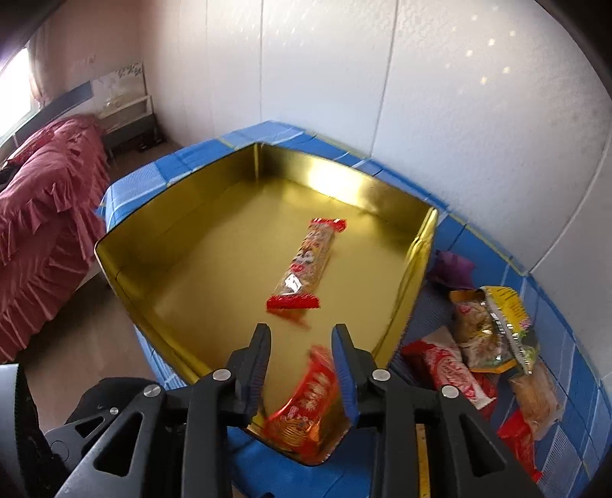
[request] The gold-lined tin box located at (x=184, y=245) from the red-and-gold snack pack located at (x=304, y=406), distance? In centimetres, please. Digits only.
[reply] 21.4
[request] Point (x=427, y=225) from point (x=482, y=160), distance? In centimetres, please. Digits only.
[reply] 19.0
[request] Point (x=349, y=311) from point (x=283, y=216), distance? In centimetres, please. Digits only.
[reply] 14.4
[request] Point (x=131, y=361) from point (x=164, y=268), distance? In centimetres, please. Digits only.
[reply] 53.7
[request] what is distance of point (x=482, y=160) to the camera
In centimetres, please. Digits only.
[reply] 26.3
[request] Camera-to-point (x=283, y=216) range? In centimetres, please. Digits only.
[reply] 28.4
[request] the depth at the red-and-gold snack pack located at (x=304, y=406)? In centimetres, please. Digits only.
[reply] 11.8
